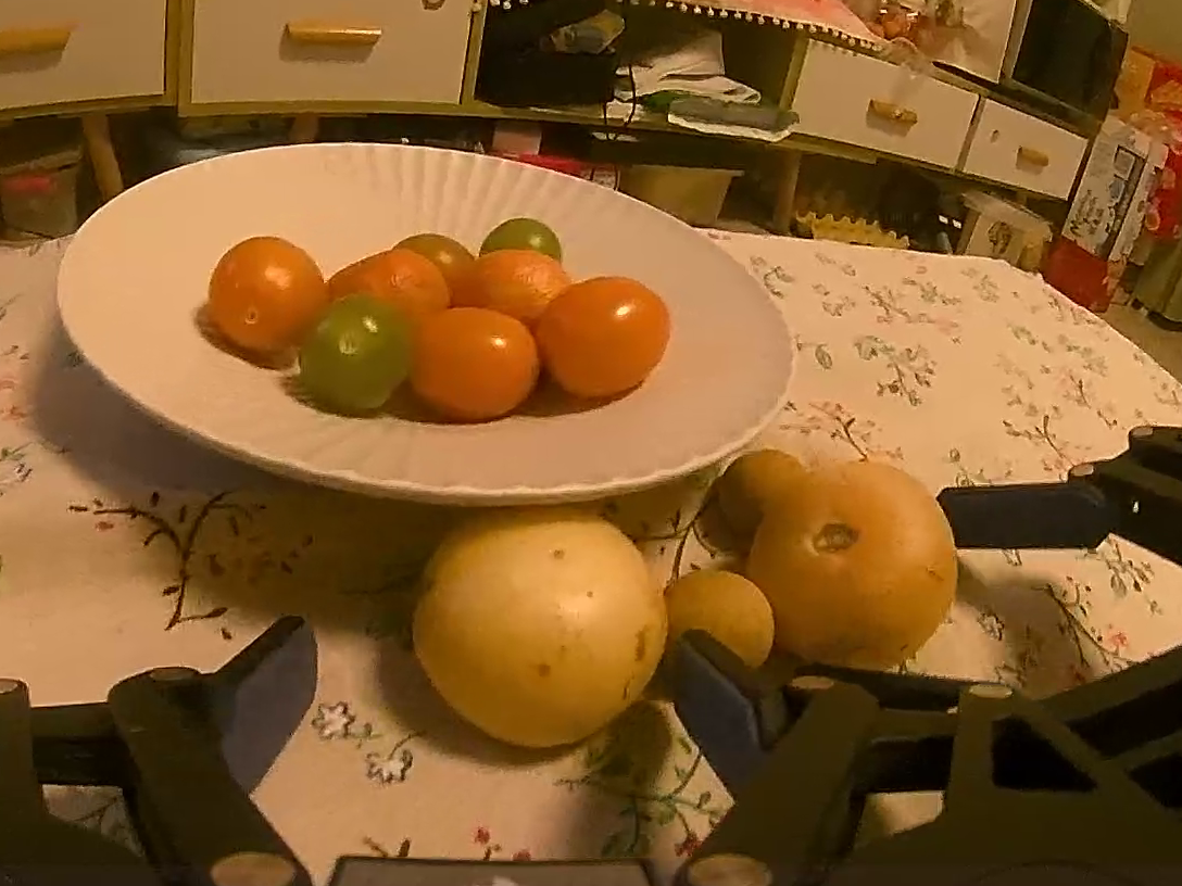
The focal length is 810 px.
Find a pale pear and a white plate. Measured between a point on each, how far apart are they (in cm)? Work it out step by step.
Pale pear: pixel (538, 629), depth ≈ 14.1 cm
White plate: pixel (172, 406), depth ≈ 15.5 cm
Gap in the image plane ≈ 8.3 cm
Depth gap = 15.5 - 14.1 = 1.4 cm
Straight-line distance = √(gap in the image plane² + depth gap²) = √(8.3² + 1.4²) = 8.4 cm
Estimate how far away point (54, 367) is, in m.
0.220
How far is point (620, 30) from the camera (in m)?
0.975
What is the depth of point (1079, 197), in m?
1.467
